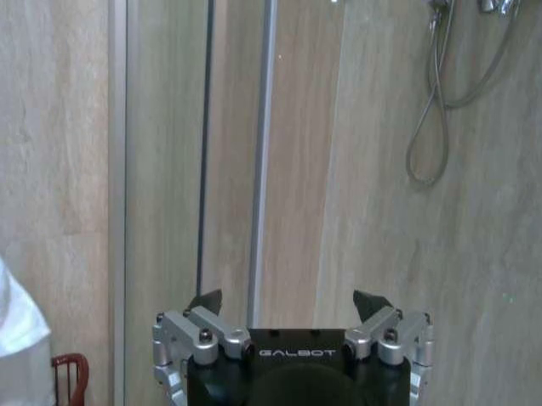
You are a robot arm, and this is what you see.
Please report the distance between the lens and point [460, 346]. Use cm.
about 86.1 cm
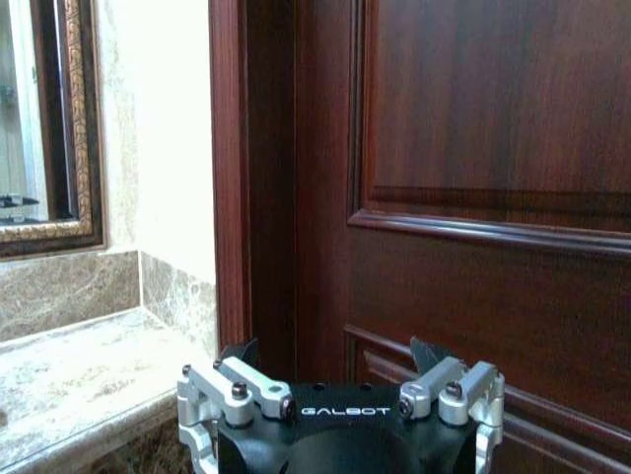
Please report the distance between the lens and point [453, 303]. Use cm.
about 40.0 cm
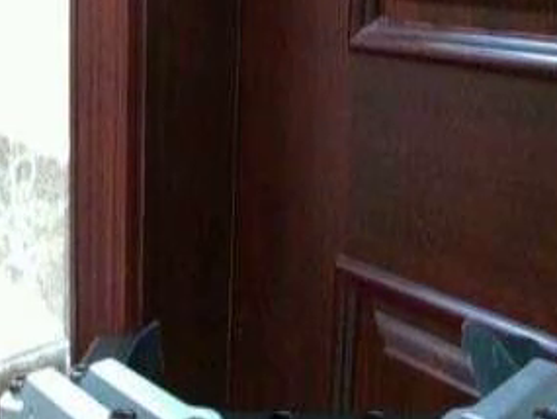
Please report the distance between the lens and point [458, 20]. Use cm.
about 41.9 cm
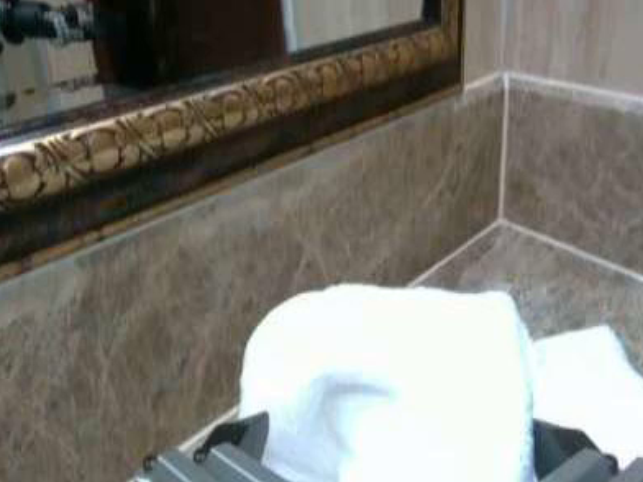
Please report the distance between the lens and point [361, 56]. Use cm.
about 38.7 cm
